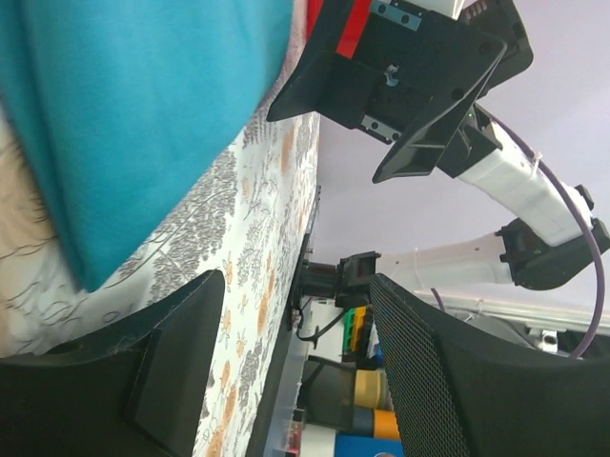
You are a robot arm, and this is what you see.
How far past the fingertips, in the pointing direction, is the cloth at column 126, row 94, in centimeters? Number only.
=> 1.0
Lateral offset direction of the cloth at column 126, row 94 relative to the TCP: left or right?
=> left
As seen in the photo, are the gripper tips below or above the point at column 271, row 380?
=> above
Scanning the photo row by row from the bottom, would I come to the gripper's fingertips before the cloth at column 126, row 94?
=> yes
